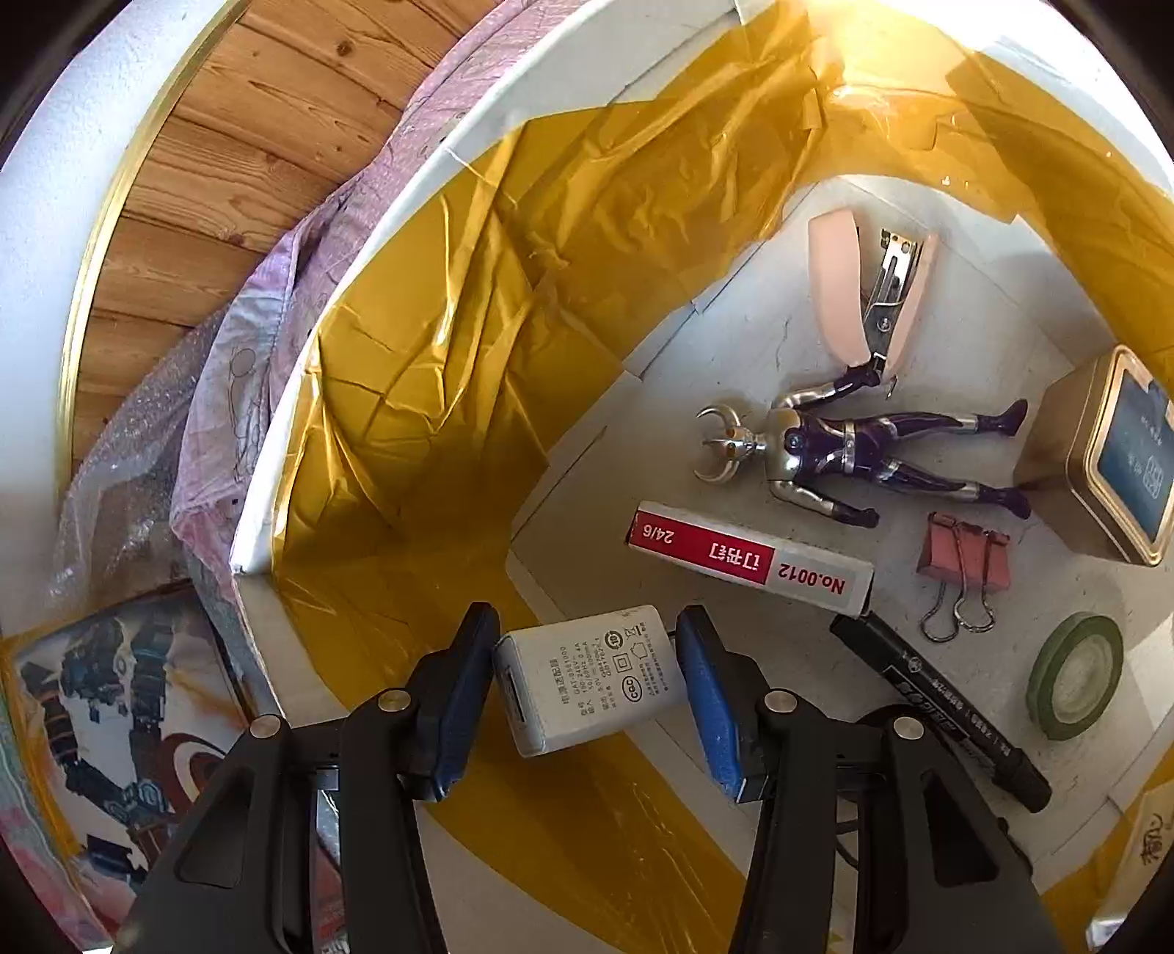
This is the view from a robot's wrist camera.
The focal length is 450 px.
### Suppose each object is pasted where the other one was. Is the pink stapler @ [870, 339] now to the right or left of the white power adapter?
[A] left [B] right
A

### If a robot told to pick up whichever of the white power adapter or the pink stapler is on the right grabbed the wrong one, which did it grab?
[A] the white power adapter [B] the pink stapler
A

